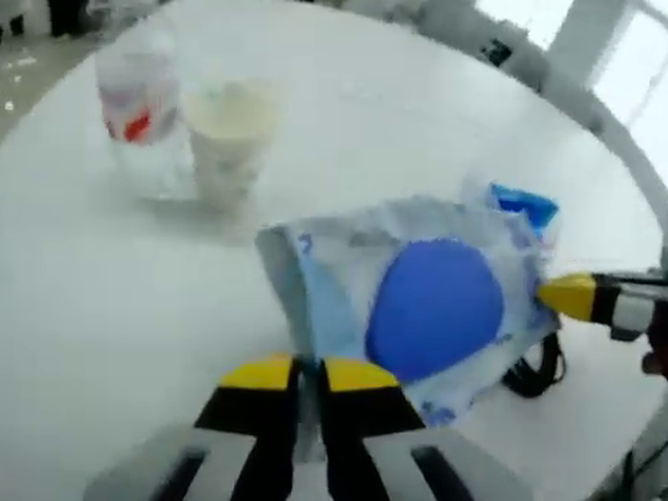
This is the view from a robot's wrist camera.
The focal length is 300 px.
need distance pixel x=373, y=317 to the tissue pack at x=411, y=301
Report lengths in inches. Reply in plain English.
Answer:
The tissue pack at x=411, y=301 lies at a distance from pixel x=373, y=317 of about 0.9 in.
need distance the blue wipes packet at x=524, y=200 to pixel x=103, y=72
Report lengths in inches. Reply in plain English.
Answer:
Pixel x=103, y=72 lies at a distance from the blue wipes packet at x=524, y=200 of about 15.9 in.
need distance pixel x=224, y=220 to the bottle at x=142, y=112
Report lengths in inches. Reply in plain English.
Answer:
The bottle at x=142, y=112 lies at a distance from pixel x=224, y=220 of about 4.2 in.
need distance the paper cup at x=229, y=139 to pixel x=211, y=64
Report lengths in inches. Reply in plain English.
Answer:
Pixel x=211, y=64 lies at a distance from the paper cup at x=229, y=139 of about 11.8 in.
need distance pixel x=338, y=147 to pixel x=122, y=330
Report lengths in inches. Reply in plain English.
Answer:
Pixel x=122, y=330 lies at a distance from pixel x=338, y=147 of about 10.6 in.
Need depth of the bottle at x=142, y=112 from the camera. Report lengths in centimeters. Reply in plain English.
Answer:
The bottle at x=142, y=112 has a depth from the camera of 14.7 cm.
